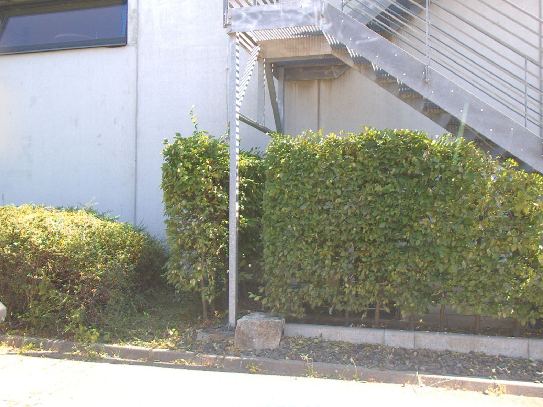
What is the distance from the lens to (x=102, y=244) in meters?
6.25

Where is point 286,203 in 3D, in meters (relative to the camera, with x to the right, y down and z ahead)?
(0.15, 0.00, 5.53)

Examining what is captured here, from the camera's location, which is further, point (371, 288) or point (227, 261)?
point (227, 261)

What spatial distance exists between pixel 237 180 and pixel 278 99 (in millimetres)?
1955

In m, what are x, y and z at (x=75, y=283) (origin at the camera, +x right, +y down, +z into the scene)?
(-2.26, 0.88, 6.39)

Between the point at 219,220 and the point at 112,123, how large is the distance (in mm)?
3636

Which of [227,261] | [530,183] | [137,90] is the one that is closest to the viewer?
[530,183]

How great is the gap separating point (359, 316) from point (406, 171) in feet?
5.93

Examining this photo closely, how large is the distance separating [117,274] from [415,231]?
3.14 meters

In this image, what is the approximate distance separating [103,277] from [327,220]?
2.49m

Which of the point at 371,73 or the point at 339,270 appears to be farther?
the point at 371,73

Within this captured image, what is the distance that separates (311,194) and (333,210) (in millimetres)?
263

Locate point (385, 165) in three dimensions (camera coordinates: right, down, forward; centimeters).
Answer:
(108, -35, 525)

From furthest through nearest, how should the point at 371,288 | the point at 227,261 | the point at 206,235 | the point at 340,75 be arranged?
the point at 340,75, the point at 227,261, the point at 206,235, the point at 371,288

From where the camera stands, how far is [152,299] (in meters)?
6.77

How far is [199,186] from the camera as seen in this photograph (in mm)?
5850

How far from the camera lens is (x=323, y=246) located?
5.53m

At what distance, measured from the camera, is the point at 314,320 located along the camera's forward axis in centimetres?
610

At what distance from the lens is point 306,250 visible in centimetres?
550

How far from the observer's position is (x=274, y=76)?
23.5 ft

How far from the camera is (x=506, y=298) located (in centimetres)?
506

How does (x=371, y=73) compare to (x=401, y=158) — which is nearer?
(x=401, y=158)

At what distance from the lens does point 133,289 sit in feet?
20.7
